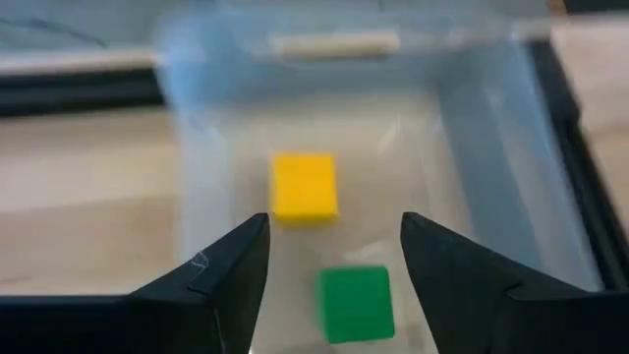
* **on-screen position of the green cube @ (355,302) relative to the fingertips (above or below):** below
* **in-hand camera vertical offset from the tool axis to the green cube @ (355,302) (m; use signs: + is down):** 0.052
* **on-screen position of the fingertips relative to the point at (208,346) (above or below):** above
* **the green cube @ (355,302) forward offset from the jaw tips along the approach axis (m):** 0.023
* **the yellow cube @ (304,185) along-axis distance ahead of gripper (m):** 0.051
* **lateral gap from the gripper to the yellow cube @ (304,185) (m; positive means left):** 0.016
